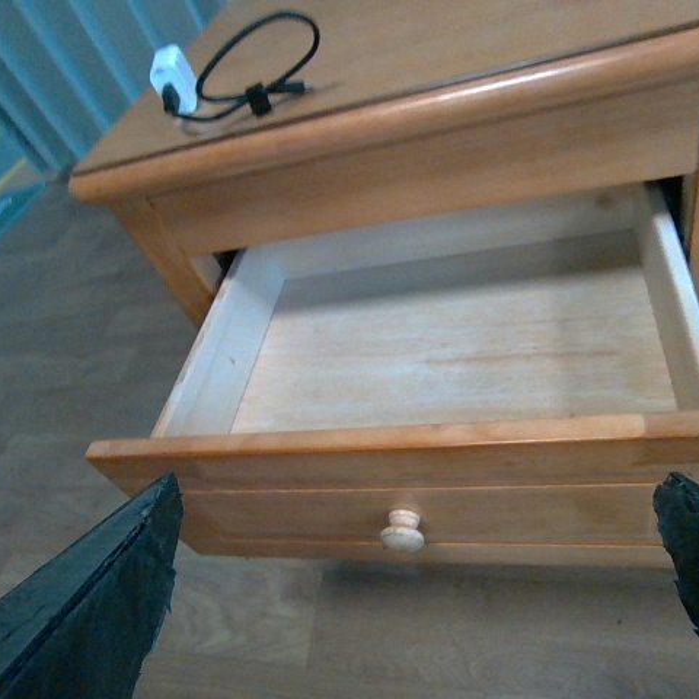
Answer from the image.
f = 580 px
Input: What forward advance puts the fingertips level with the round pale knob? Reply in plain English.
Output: 5.9 in in the pointing direction.
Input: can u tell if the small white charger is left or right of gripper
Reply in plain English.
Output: Should be left.
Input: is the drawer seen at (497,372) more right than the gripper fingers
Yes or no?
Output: Yes.
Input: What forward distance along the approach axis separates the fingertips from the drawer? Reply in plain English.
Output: 11.5 in.
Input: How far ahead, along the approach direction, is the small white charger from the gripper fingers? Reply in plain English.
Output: 14.9 in forward.
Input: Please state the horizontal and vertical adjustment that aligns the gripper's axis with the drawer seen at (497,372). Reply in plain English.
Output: You'd move 3.6 in right and 6.2 in down.
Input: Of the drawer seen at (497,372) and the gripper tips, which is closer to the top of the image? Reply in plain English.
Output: The drawer seen at (497,372) is closer to the top edge than the gripper tips.
